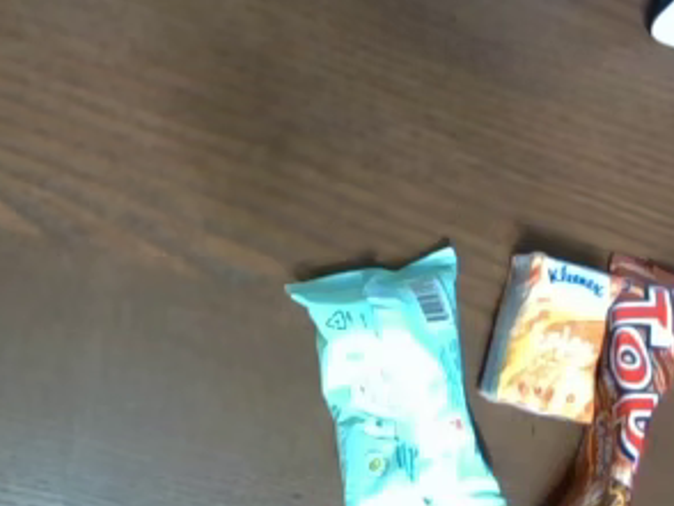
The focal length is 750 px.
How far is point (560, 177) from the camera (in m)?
0.39
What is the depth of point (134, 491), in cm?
34.6
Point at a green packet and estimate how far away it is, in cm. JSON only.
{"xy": [383, 312], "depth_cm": 34.0}
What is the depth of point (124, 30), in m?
0.36
